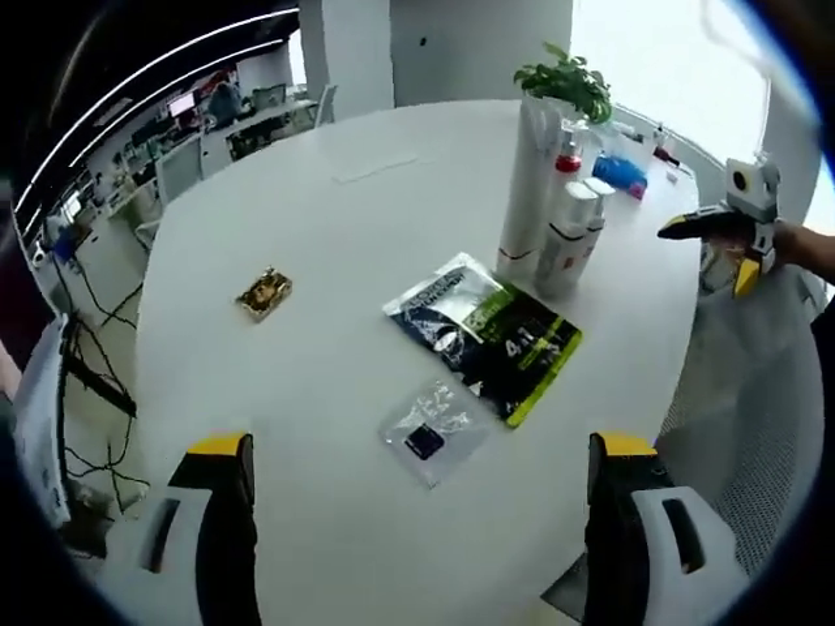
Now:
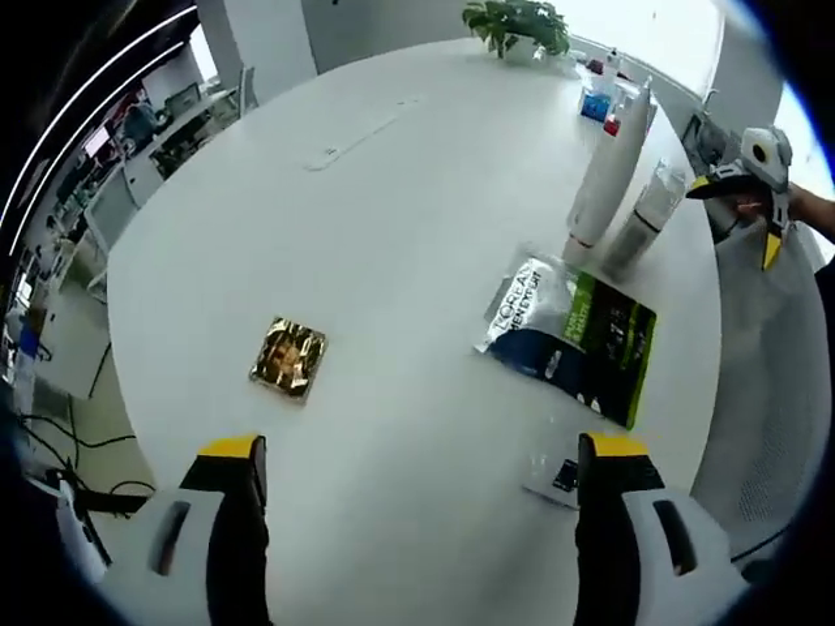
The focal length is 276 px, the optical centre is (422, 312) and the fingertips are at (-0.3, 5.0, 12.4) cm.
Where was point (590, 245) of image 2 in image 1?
[514, 257]
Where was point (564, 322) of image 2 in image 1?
[469, 313]
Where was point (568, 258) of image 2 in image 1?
[498, 270]
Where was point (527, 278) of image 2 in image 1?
[453, 277]
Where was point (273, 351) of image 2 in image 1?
[258, 287]
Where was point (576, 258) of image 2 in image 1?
[505, 271]
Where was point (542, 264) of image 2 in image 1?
[469, 269]
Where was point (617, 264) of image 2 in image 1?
[541, 277]
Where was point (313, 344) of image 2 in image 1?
[284, 287]
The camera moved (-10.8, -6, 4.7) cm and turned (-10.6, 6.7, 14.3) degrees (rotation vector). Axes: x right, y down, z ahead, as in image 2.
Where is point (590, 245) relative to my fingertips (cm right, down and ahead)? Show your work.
Match in image 1: (514, 257)
Lens distortion: too large to triangulate
Depth by eye ~ 20.2 cm
Right of the camera ~ 14.5 cm
Down from the camera ~ -5.7 cm
Offset = (right, down, depth) - fingertips = (14.5, -5.7, 20.2) - (-0.3, 5.0, 12.4) = (14.8, -10.7, 7.8) cm
Between the fingers? no
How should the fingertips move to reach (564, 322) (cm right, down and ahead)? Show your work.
Match in image 1: (469, 313)
Lens distortion: too large to triangulate
Depth by eye ~ 20.4 cm
Right of the camera ~ 11.5 cm
Down from the camera ~ 0.9 cm
Offset = (right, down, depth) - fingertips = (11.5, 0.9, 20.4) - (-0.3, 5.0, 12.4) = (11.8, -4.1, 8.0) cm
Between the fingers? no
